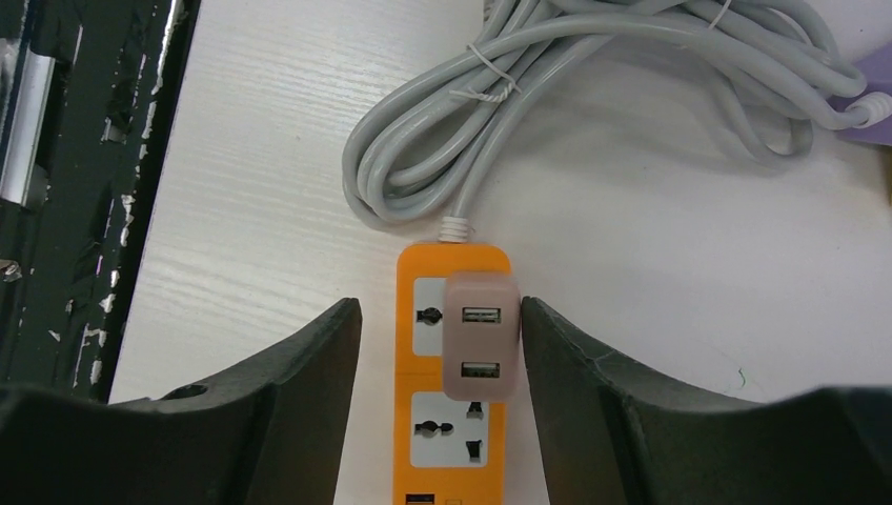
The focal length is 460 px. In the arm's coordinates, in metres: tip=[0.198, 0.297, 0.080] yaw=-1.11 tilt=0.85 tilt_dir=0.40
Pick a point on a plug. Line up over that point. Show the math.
Plug: pixel (481, 297)
Going straight down, the gripper lands at: (438, 304)
Error right in the picture ≈ 0.014 m
Error up in the picture ≈ 0.003 m
Picture right, in the arm's axes = (cos(yaw), sin(yaw)) = (cos(-1.11), sin(-1.11)) = (0.445, -0.896)
Picture up, in the arm's axes = (-sin(yaw), cos(yaw)) = (0.896, 0.445)
Move = error right · picture right + error up · picture up = 0.014 · (0.445, -0.896) + 0.003 · (0.896, 0.445) = (0.009, -0.011) m
Goal = tip + move = (0.198, 0.297) + (0.009, -0.011) = (0.207, 0.286) m
Length of the move = √(0.009² + (-0.011)²) = 0.014 m
Lined up already (within 0.02 m)? 0.014 < 0.02, so yes
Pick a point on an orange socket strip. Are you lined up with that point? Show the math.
Orange socket strip: pixel (438, 486)
Going straight down, the gripper lands at: (438, 304)
Error right in the picture ≈ 0.002 m
Error up in the picture ≈ -0.085 m
Picture right, in the arm's axes = (cos(yaw), sin(yaw)) = (cos(-1.11), sin(-1.11)) = (0.445, -0.896)
Picture up, in the arm's axes = (-sin(yaw), cos(yaw)) = (0.896, 0.445)
Move = error right · picture right + error up · picture up = 0.002 · (0.445, -0.896) + (-0.085) · (0.896, 0.445) = (-0.075, -0.040) m
Goal = tip + move = (0.198, 0.297) + (-0.075, -0.040) = (0.123, 0.257) m
Length of the move = √((-0.075)² + (-0.040)²) = 0.085 m
Lined up (within 0.02 m)? 0.085 ≥ 0.02, so no
